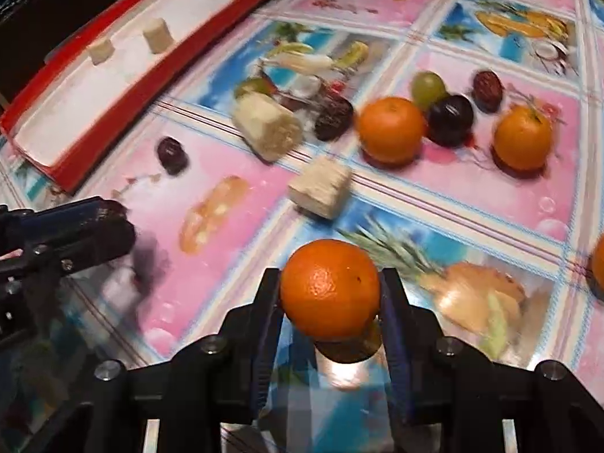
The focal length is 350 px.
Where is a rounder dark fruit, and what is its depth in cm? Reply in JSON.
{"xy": [171, 153], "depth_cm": 20.1}
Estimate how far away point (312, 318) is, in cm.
9.9
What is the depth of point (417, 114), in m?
0.18
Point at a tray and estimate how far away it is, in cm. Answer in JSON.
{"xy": [75, 106], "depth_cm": 27.7}
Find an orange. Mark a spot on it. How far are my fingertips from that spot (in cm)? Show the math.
Where the fingertips would meet: pixel (331, 288), depth ≈ 12.9 cm
Orange: pixel (330, 282), depth ≈ 10.0 cm
Forward = object depth - fingertip depth = 10.0 - 12.9 = -2.9 cm
Right of the fingertips ≈ 0.0 cm
Down from the fingertips ≈ -1.0 cm
Distance = √(forward² + right² + down²) = √((-2.9)² + 0.0² + (-1.0)²) = 3.1 cm
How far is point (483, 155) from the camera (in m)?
0.19
